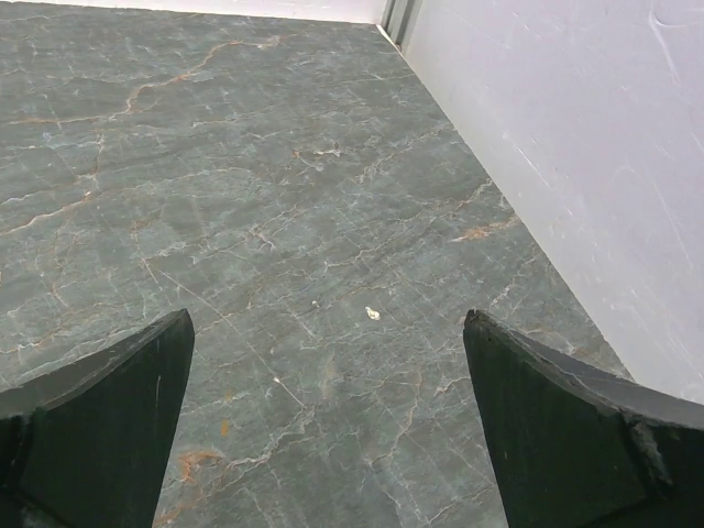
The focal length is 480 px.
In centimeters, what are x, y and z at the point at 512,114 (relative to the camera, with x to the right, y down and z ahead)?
(13.6, -12.7, 40.9)

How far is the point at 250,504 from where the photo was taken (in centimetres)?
20.1

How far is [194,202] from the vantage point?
0.999 feet

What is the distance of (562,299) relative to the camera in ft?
1.060

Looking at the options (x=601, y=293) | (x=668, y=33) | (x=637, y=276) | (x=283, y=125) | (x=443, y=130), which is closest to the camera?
(x=668, y=33)

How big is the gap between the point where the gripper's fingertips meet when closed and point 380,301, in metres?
0.140

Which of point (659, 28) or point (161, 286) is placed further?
point (659, 28)

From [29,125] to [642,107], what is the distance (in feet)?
1.330

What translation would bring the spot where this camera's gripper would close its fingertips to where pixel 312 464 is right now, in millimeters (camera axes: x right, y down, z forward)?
(-10, 75, 68)

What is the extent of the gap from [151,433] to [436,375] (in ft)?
0.588

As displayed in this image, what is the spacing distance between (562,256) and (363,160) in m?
0.174

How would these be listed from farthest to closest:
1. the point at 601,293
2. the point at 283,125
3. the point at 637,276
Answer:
the point at 283,125
the point at 601,293
the point at 637,276

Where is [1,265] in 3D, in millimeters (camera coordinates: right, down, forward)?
(-187, 1, 245)

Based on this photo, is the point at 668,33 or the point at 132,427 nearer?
the point at 132,427

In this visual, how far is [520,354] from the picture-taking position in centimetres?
10.7

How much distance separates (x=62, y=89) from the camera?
1.142 ft

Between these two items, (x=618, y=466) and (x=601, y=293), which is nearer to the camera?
(x=618, y=466)

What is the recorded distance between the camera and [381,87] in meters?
0.451

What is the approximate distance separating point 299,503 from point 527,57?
36.3 cm

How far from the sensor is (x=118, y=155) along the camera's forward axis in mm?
316

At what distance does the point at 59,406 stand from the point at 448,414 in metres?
0.208

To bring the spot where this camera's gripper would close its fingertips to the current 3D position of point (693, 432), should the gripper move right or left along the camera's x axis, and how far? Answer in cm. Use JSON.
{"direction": "right", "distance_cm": 4.8}

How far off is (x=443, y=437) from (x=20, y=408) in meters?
0.206

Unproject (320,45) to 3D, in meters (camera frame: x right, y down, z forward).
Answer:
(-0.032, -0.221, 0.479)

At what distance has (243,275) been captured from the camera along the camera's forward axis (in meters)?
0.277

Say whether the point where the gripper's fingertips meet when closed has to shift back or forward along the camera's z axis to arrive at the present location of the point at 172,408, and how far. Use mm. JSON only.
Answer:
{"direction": "back", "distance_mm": 22}

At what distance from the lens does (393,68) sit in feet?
1.574
